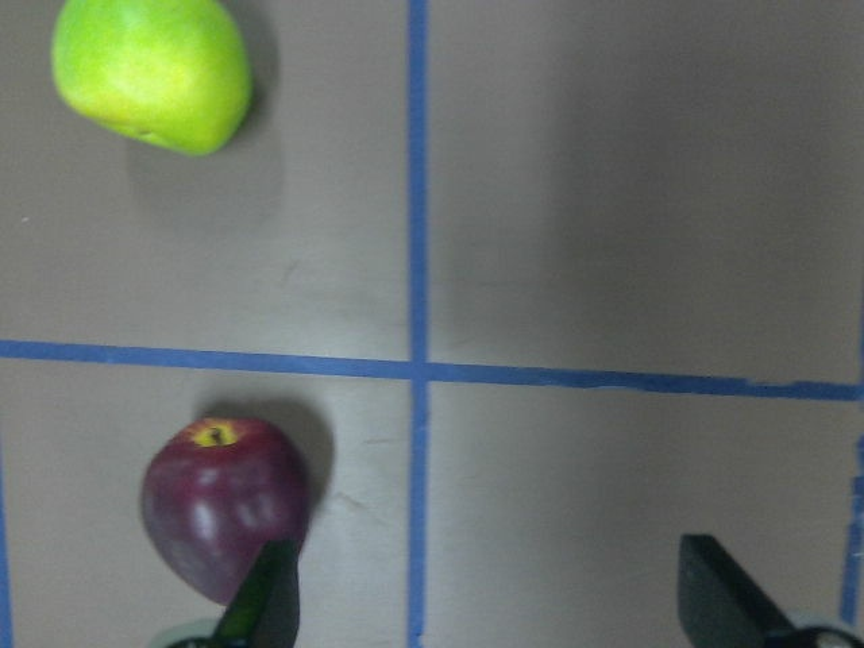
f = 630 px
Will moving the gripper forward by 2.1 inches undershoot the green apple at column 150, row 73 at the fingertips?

Yes.

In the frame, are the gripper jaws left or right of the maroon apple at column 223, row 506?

Right.

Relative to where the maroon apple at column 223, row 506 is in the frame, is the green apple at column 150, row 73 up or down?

Up.

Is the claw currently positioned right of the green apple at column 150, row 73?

Yes.

